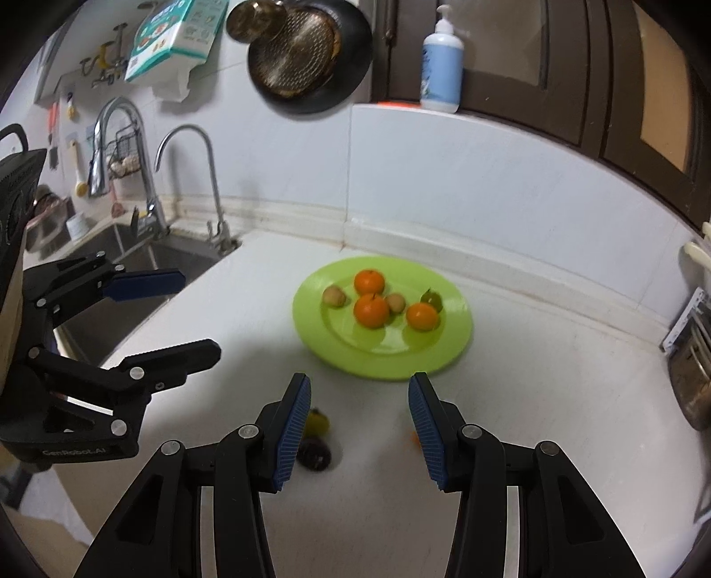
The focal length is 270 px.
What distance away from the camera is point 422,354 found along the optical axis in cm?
28.4

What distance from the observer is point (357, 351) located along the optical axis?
0.29 m

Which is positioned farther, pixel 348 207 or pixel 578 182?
pixel 348 207

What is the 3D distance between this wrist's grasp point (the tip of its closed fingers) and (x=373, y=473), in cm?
12.2

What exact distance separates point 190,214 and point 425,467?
729mm

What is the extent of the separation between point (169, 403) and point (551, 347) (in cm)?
47.6

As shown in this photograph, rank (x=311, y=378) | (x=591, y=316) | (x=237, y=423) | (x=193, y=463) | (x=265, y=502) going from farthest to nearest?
(x=591, y=316), (x=311, y=378), (x=237, y=423), (x=265, y=502), (x=193, y=463)

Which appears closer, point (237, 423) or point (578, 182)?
point (237, 423)

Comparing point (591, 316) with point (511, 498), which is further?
point (591, 316)

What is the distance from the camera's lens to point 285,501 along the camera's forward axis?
17.1 cm

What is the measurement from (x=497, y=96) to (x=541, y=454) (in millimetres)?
470

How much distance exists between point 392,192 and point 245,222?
321mm

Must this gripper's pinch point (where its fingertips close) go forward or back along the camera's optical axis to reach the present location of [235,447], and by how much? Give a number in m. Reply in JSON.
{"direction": "back", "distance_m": 0.062}

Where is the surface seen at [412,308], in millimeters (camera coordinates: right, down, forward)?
(62, 3, 316)

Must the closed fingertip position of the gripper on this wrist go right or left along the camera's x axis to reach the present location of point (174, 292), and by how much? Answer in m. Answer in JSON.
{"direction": "left", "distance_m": 0.122}

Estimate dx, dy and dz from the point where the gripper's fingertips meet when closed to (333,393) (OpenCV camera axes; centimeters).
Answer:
(-2.7, 4.9, 12.8)

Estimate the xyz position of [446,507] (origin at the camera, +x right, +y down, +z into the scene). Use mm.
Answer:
(71, 164, 170)

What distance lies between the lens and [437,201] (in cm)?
38.7

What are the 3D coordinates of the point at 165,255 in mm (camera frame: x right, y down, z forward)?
(-428, -111, 485)

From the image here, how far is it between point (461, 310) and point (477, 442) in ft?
0.91

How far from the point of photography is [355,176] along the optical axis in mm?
410

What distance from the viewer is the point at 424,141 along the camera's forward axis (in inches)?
13.26

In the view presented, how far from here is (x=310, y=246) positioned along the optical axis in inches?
18.73

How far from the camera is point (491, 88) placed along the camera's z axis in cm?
29.1

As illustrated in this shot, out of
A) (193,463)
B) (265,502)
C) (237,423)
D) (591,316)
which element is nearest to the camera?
(193,463)

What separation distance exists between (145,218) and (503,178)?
74.7 centimetres

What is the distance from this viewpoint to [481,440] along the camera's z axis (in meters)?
0.07
